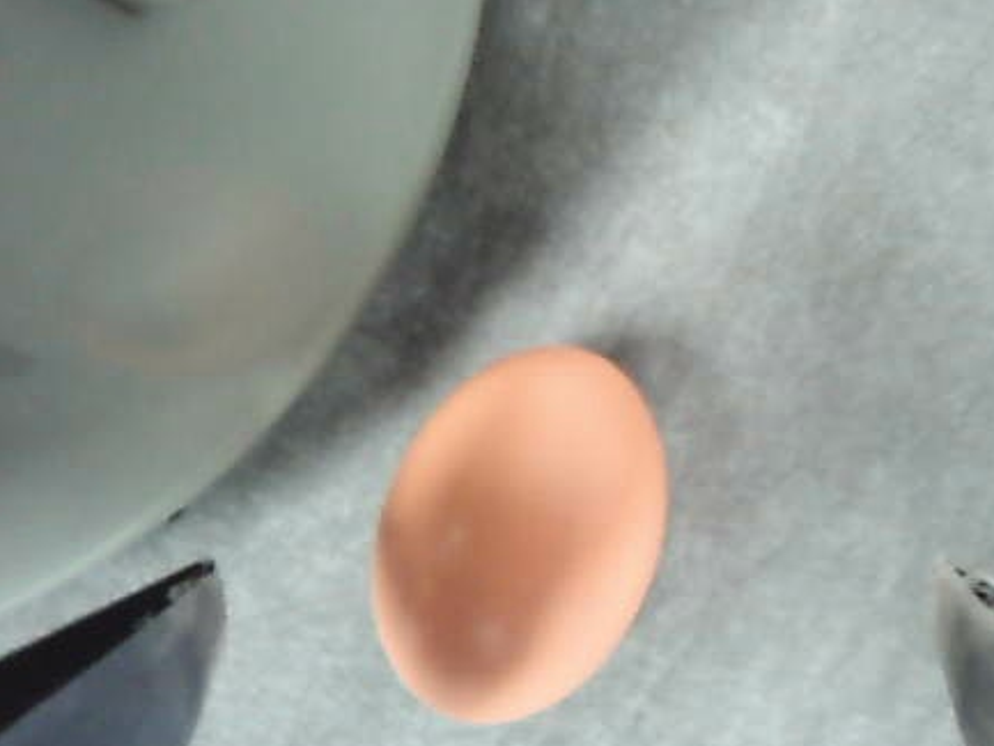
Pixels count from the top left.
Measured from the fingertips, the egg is 1.9 centimetres away.
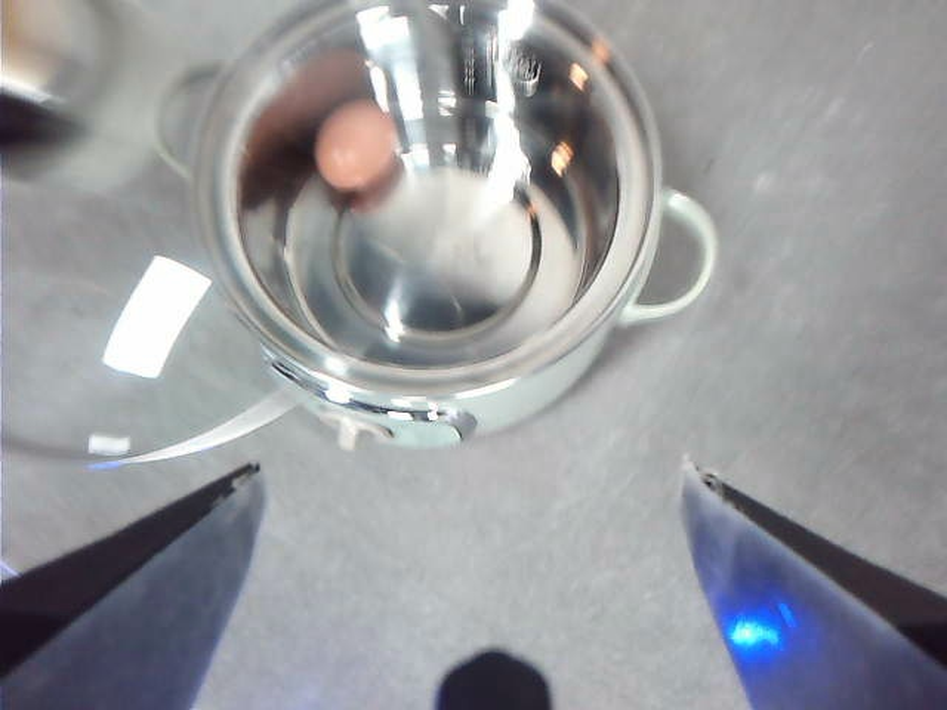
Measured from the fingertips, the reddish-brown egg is 31.3 centimetres away.
